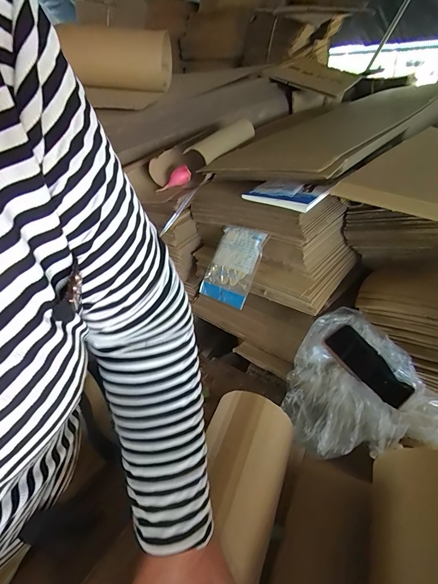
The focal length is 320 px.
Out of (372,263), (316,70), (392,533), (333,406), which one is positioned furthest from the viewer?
(316,70)

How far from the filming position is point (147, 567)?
1.019 ft

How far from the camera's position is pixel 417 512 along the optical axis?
409 millimetres

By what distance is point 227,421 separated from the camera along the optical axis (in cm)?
49.0

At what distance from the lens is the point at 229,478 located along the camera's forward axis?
0.455 metres

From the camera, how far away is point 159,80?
1.192m

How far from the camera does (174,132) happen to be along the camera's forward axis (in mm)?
1207

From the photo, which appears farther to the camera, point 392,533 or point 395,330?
point 395,330

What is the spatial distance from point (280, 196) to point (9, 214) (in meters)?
0.581

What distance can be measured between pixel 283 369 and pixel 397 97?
1513 millimetres

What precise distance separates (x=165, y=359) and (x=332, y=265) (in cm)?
52.4

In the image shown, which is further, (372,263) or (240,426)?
(372,263)

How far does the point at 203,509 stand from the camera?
1.031 feet

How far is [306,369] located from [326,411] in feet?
0.264

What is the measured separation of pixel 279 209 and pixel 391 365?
14.84 inches

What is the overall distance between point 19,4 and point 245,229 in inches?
24.45

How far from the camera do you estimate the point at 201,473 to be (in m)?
0.318

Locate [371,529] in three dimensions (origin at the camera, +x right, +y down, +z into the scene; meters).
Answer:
(0.203, 0.316, 0.426)

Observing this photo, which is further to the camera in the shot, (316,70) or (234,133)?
(316,70)

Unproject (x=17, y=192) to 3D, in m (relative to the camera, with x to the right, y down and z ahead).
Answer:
(-0.103, -0.051, 0.163)

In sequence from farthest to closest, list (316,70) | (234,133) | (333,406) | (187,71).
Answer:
(187,71)
(316,70)
(234,133)
(333,406)

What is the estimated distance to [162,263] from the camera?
29.0 cm

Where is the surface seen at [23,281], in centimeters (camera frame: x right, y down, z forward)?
(-10.3, -0.5, 17.0)
